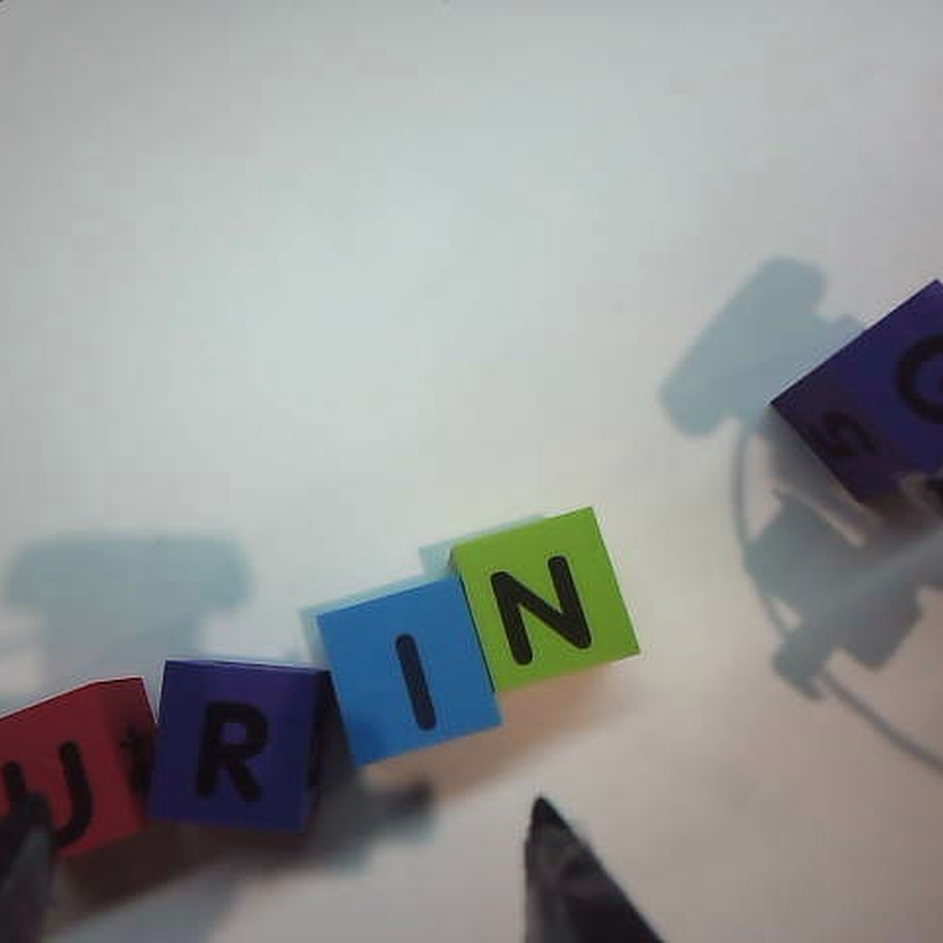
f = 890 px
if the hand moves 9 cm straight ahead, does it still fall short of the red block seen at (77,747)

yes

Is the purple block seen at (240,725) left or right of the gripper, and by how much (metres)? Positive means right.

-0.035

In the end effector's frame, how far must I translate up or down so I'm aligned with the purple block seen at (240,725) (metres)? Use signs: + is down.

0.133

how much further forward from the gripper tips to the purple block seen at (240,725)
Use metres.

0.149

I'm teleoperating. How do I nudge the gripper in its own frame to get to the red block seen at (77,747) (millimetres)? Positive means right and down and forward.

(-82, 125, 132)

